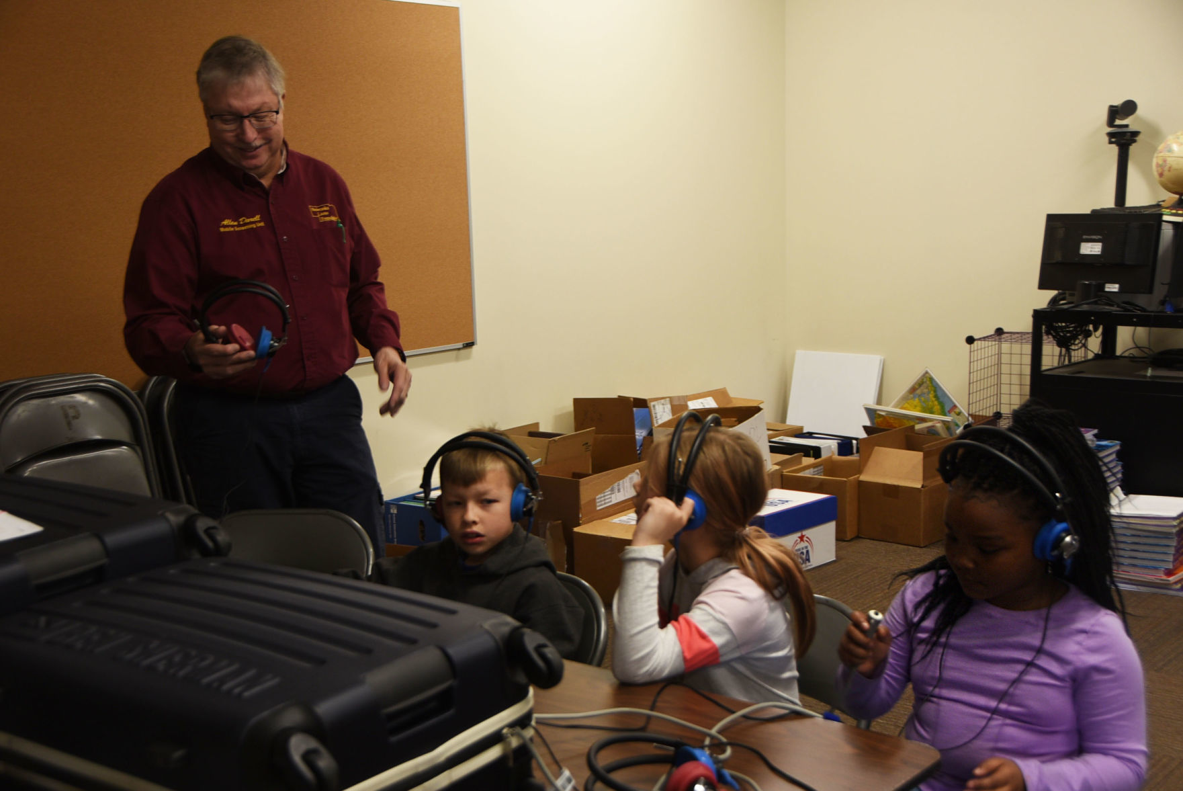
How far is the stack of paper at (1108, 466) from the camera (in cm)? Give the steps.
Edge pixels: (1107, 439), (1111, 492)
Real size ≈ 19.6 cm
Size in pixels = √((1111 − 1107)² + (492 − 439)²) = 53 px
Focal length ≈ 970 px
Distance from the camera = focal length × real size ÷ size in pixels = 970 × 19.6 ÷ 53 = 358.7 cm
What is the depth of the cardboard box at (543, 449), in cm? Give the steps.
Edge pixels: (502, 431), (593, 439)
Real size ≈ 35.3 cm
Size in pixels = √((593 − 502)² + (439 − 431)²) = 91 px
Distance from the camera = focal length × real size ÷ size in pixels = 970 × 35.3 ÷ 91 = 376.3 cm
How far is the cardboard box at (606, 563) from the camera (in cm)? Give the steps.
Edge pixels: (631, 509), (604, 603)
Real size ≈ 33.9 cm
Size in pixels = √((631 − 604)² + (603 − 509)²) = 98 px
Distance from the camera = focal length × real size ÷ size in pixels = 970 × 33.9 ÷ 98 = 335.5 cm
